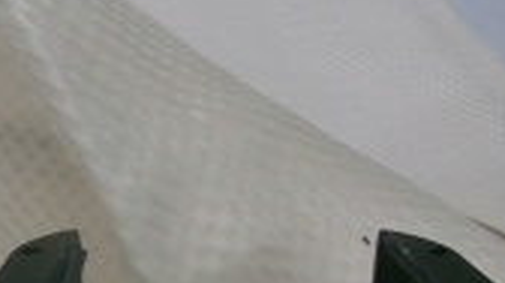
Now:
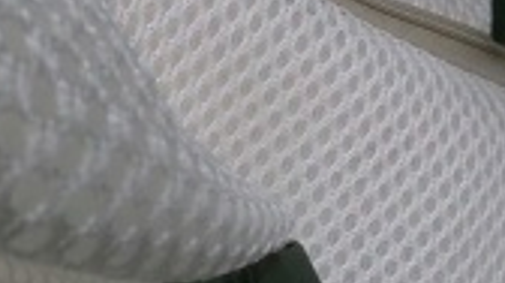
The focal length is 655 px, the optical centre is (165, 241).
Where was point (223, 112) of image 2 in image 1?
out of view
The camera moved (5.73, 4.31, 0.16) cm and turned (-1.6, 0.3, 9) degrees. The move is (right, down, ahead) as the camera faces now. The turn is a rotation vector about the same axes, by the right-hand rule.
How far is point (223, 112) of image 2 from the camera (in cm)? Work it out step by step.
In image 1: out of view, so can't triangulate
Estimated depth ≈ 12.3 cm
